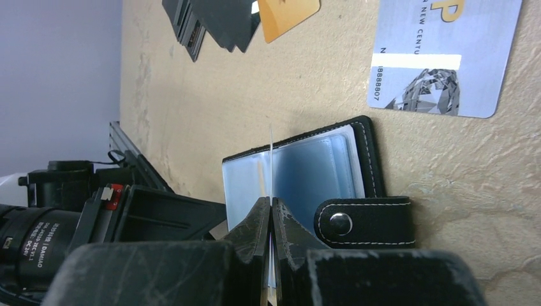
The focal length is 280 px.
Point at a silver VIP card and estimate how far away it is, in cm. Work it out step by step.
Position in the image: (442, 47)
Opposite edges: (374, 46), (507, 59)
Span in pixels = sqrt((507 - 374)^2 + (59 - 46)^2) = 134 px
Physical span ≈ 5.3 cm
Depth = focal length * physical span / span in pixels = 280 * 5.3 / 134 = 11.1 cm
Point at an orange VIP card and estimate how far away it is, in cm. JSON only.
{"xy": [282, 13], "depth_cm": 18.6}
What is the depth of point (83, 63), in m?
0.62
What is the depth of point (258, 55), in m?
0.21
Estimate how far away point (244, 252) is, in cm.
7.5
